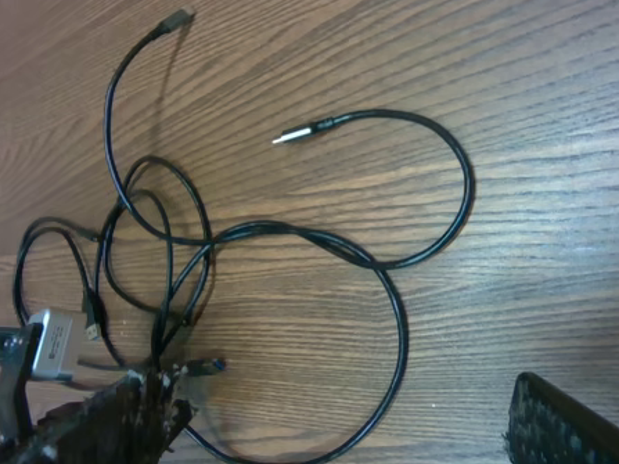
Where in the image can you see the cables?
(162, 281)

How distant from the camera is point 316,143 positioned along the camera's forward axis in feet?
1.007

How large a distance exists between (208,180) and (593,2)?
27.9 cm

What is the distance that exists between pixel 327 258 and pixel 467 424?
0.429 ft

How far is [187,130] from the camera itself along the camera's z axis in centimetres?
37.8

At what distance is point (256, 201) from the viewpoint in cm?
33.5

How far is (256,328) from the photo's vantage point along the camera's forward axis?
332mm

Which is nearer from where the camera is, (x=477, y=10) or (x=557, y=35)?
(x=557, y=35)

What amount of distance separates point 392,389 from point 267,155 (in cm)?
18.2

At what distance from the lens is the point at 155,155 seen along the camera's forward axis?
0.399 meters

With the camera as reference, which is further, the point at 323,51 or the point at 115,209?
the point at 115,209

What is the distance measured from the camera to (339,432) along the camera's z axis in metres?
0.293

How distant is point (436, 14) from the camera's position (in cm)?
26.1

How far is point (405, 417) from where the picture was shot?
10.54 inches

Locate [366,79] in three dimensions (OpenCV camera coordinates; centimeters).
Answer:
(3.7, -9.8, 28.7)

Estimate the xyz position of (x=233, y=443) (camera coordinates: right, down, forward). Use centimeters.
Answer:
(-5.7, 16.0, 34.3)

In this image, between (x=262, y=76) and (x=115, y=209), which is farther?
(x=115, y=209)

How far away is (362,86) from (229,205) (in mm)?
136
